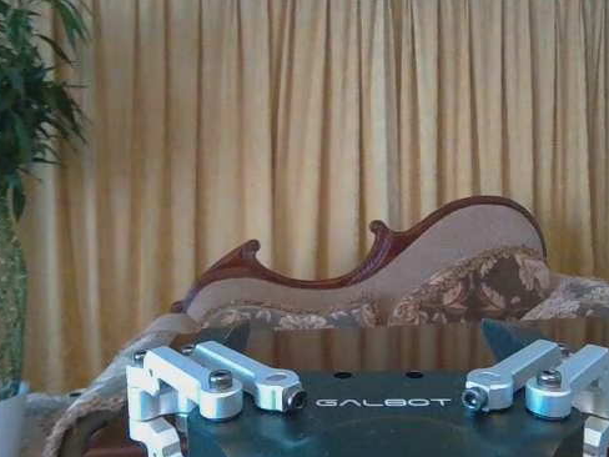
Figure out whether point 246,284 or point 345,236 is nearer the camera.
1. point 246,284
2. point 345,236
1.
Compute the depth of point 370,150 in camera coordinates.
1. 41.9 ft
2. 19.2 ft
3. 8.8 ft
3.
Depth to point 422,1, please.
1. 13.6 ft
2. 21.0 ft
3. 8.8 ft
3.
